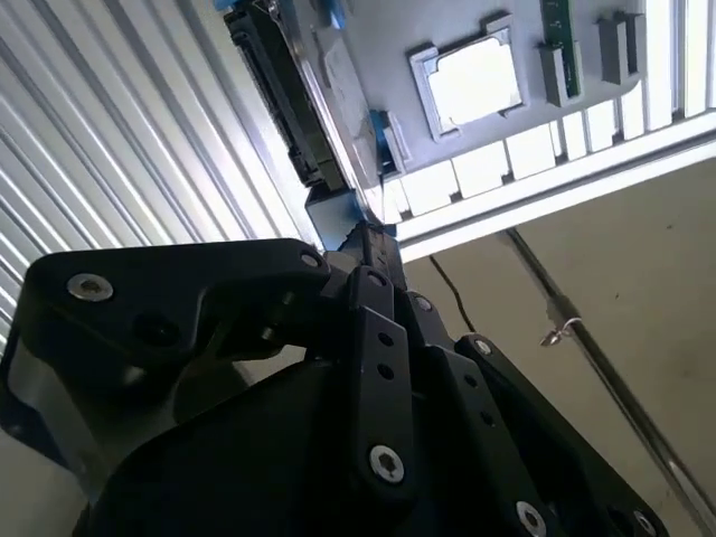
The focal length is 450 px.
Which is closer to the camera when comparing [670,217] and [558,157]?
[558,157]

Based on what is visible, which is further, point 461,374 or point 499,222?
point 499,222

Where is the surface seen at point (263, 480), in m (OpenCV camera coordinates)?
(-0.013, 0.031, 0.063)

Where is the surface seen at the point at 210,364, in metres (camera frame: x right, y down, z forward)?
(-0.031, 0.021, 0.094)

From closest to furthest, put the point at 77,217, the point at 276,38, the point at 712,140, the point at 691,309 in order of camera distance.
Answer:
1. the point at 276,38
2. the point at 712,140
3. the point at 77,217
4. the point at 691,309

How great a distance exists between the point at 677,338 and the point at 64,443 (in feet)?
5.581

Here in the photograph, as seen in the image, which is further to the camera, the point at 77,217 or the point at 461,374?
the point at 77,217

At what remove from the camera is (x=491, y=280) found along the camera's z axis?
4.622ft

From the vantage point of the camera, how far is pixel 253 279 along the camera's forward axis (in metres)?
0.096

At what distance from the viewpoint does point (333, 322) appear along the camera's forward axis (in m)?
0.111

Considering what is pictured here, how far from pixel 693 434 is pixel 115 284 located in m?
2.064

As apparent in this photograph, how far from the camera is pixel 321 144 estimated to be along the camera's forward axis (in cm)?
15.8

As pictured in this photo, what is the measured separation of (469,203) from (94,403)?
309mm

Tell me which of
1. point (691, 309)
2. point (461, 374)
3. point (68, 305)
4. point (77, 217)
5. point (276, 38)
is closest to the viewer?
point (68, 305)

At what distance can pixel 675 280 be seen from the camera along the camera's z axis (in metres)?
1.267

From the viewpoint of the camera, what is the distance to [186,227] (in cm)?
35.3

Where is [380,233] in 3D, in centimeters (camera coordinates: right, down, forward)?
(0.9, -1.2, 16.2)

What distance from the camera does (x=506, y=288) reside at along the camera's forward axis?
1425mm

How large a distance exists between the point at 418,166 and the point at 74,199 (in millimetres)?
264

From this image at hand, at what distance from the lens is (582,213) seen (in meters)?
1.189

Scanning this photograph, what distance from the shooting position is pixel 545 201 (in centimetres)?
33.6

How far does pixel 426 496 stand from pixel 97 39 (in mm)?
327

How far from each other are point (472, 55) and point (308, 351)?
0.231m
